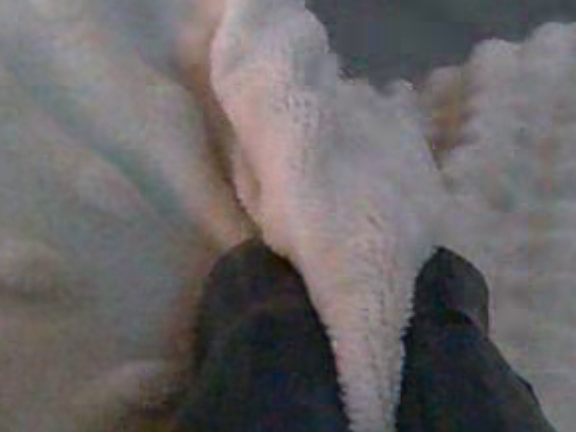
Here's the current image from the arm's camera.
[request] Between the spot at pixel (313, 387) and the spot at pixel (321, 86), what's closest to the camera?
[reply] It's the spot at pixel (313, 387).
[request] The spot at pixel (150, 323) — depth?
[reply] Looks like 90 mm.
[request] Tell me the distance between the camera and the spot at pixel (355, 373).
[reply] About 68 mm from the camera.
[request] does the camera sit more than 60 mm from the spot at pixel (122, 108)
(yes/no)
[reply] yes
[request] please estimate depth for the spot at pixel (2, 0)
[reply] Maybe 118 mm.
